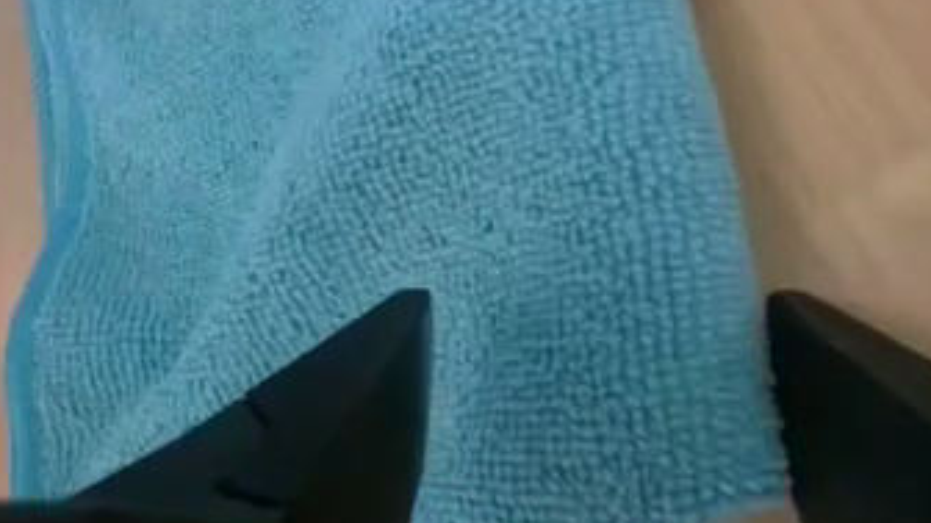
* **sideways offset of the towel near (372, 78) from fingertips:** left: 3.2 centimeters
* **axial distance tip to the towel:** 3.0 centimeters
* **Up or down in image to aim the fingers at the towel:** up
